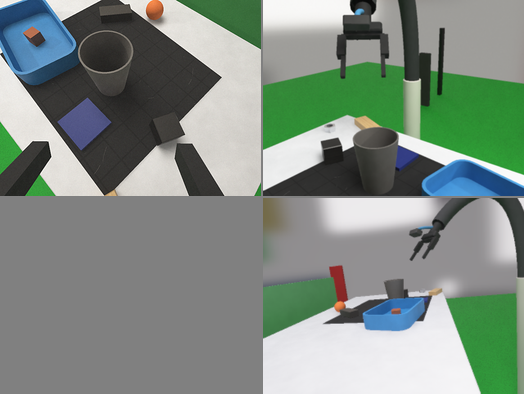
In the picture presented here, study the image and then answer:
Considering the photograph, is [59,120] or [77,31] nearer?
[59,120]

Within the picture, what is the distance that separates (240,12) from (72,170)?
2.250 feet

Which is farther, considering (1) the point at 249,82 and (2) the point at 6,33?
(2) the point at 6,33

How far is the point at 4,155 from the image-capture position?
111.4cm

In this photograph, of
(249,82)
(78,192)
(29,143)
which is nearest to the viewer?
(78,192)

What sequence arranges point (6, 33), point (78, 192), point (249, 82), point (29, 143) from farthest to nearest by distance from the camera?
point (6, 33)
point (249, 82)
point (29, 143)
point (78, 192)

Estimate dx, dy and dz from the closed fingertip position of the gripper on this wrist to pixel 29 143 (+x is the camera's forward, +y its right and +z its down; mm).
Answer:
(184, -184, 51)

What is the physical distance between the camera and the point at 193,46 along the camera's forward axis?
0.41 meters

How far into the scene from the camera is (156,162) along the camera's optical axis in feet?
0.94

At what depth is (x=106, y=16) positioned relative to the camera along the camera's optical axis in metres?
0.41

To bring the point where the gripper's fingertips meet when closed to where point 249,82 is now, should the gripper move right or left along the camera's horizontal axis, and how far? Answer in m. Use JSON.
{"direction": "right", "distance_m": 0.301}

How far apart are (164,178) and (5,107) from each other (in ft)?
1.16

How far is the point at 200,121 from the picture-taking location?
0.32 meters

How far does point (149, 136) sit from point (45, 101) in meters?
0.24

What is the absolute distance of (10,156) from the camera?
3.650 ft

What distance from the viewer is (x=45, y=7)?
41.5 centimetres

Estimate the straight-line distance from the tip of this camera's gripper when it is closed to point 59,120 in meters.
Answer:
0.23

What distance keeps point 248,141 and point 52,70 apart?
0.44 metres

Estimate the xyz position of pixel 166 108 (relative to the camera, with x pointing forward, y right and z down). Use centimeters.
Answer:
(33.0, 7.9, 2.3)

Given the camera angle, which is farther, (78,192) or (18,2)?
(18,2)

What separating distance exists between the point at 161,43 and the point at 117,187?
352mm

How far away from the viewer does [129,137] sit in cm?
30.2

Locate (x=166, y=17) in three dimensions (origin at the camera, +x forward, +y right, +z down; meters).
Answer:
(0.452, 0.108, -0.243)

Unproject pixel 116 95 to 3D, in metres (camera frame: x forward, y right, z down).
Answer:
(0.338, -0.032, -0.006)

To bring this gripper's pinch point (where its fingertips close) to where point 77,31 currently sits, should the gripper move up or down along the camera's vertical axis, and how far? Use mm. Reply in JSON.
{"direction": "up", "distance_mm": 220}

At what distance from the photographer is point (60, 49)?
0.38 m

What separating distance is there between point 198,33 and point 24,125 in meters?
0.49
